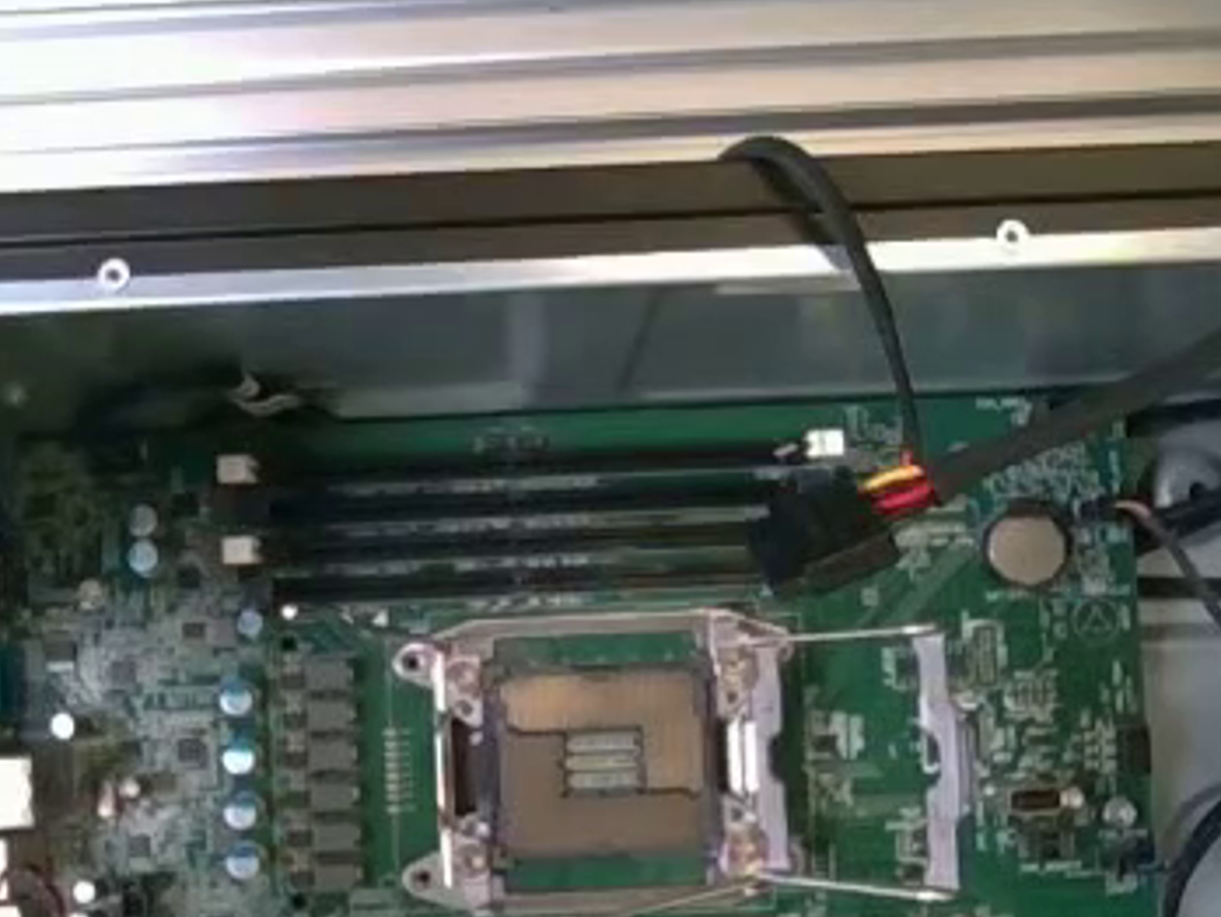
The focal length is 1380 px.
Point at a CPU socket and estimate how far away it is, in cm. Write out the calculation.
Position in the image: (603, 736)
Opposite edges: (435, 769), (771, 758)
Size in the image = √((771 - 435)² + (769 - 758)²) = 336 px
Real size ≈ 8.6 cm
Distance from the camera = focal length · real size / size in the image = 1380 · 8.6 / 336 = 35.3 cm
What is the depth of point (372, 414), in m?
0.360
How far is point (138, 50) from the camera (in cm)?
38.6
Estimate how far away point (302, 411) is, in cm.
35.7
